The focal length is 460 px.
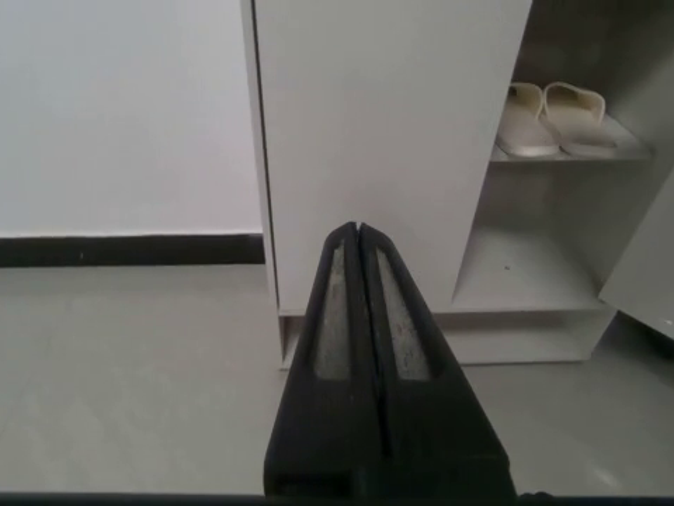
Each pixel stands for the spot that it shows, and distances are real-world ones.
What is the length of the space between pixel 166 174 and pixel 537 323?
64.2 centimetres

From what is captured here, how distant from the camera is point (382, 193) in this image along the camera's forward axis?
1.608 feet

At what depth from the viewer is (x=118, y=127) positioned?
0.676 m

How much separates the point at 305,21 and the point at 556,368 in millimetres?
626

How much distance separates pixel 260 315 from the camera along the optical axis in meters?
0.757

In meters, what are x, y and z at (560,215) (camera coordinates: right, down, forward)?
(0.360, -0.060, 0.756)

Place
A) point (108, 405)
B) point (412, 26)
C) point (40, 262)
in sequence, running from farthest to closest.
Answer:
point (40, 262) → point (108, 405) → point (412, 26)

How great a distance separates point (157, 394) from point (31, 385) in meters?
0.192

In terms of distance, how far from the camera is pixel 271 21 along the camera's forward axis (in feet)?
1.213

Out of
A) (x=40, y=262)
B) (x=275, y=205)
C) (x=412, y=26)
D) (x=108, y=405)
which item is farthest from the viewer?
(x=40, y=262)

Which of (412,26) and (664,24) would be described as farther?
(664,24)

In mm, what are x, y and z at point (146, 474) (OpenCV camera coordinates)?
(-245, 284, 574)

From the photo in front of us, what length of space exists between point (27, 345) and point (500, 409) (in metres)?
0.732

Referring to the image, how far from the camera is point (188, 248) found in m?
0.809

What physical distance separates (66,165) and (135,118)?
0.478 ft

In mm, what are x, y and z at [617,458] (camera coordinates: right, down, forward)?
(376, 277, 625)

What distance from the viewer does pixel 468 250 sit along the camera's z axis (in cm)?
70.6

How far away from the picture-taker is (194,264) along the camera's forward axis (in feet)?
2.727

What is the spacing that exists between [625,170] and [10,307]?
95.7 centimetres

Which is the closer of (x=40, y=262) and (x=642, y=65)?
(x=642, y=65)

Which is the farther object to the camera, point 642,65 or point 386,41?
point 642,65

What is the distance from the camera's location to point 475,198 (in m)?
0.507

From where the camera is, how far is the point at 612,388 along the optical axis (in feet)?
2.298
